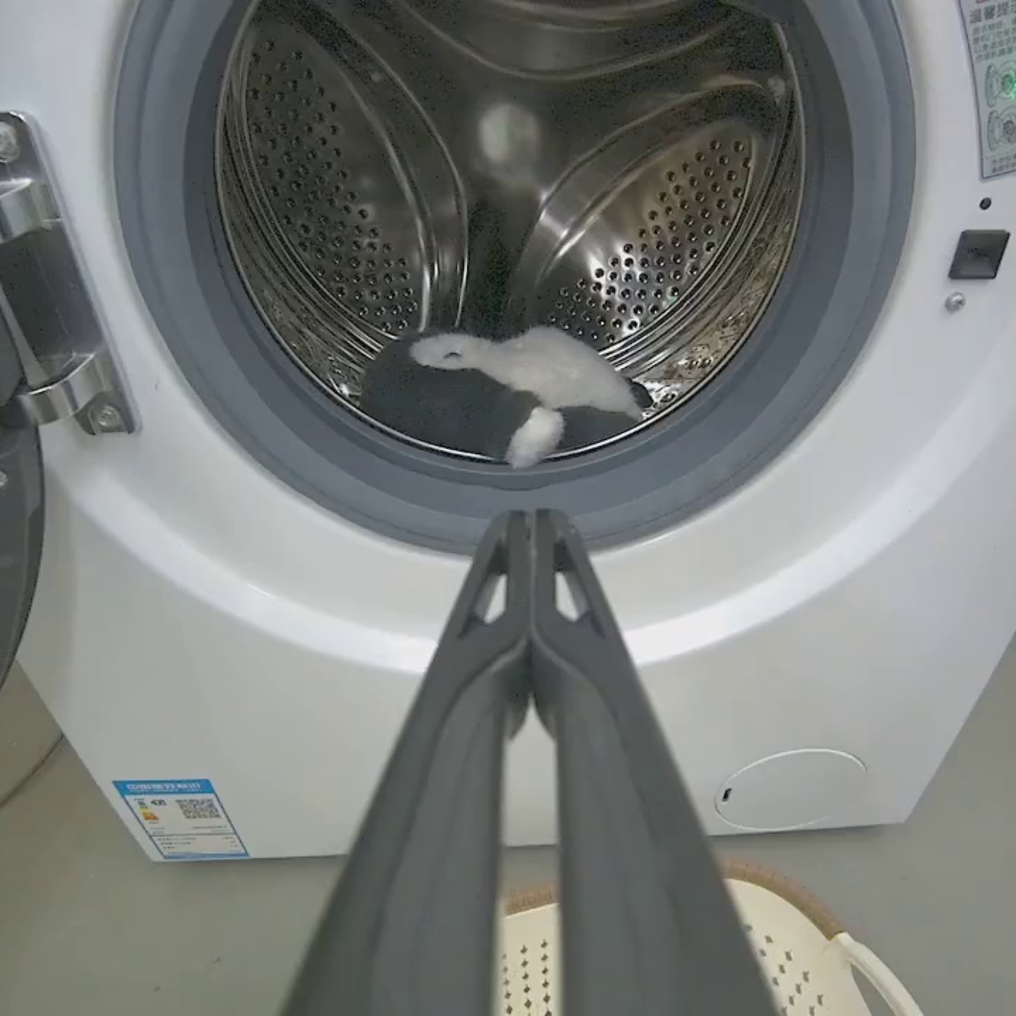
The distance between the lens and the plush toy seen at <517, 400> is 474 millimetres.
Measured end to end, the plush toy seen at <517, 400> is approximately 188 millimetres.
